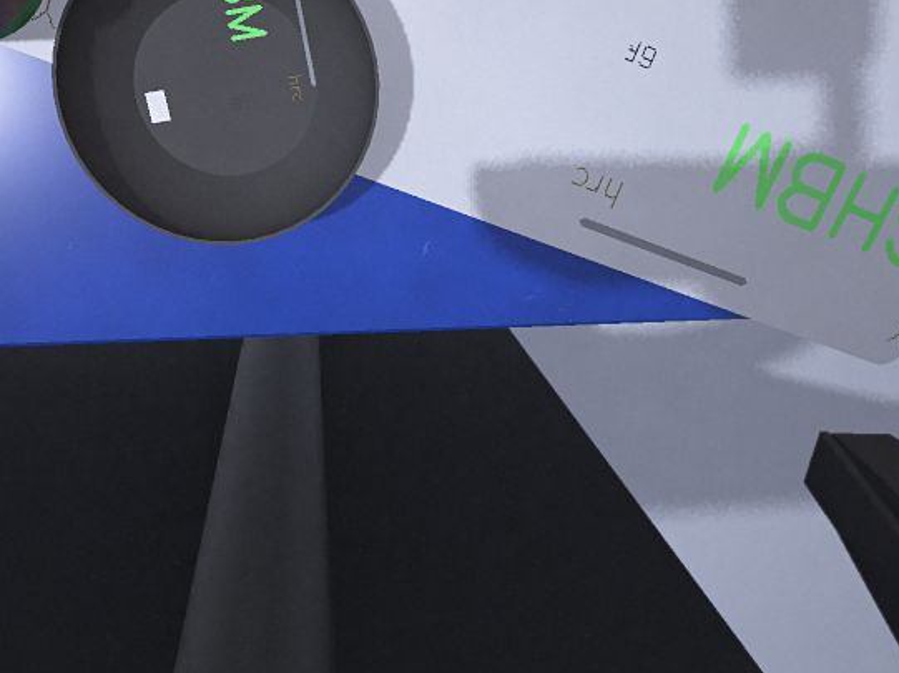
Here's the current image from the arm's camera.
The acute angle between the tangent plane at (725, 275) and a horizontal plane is 0°.
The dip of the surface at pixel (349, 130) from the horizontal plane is 53°.
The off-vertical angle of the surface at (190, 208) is 40°.
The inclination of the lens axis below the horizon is 68°.
